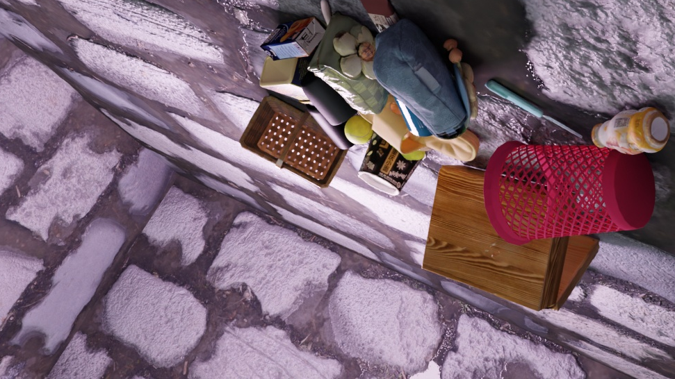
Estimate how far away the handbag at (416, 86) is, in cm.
96.9
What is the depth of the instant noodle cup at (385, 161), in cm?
144.9
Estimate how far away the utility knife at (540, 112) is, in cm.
101.8
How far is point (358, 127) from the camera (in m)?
1.377
